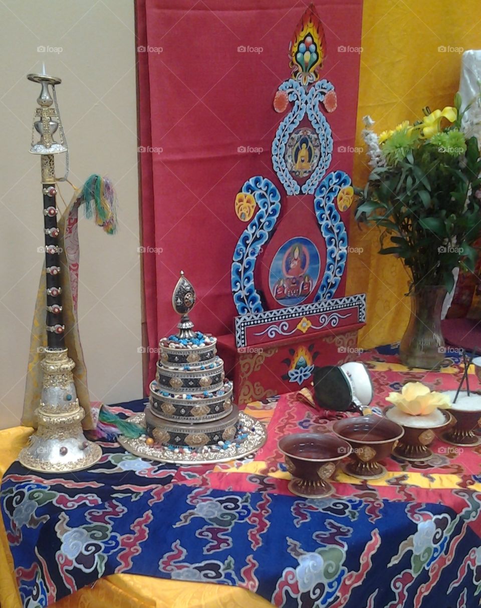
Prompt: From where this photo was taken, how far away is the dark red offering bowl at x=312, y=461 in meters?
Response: 1.33 m.

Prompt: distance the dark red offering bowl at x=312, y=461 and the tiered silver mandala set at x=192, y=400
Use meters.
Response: 0.22 m.

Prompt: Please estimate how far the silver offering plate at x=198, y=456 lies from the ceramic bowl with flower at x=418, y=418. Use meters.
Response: 0.32 m.

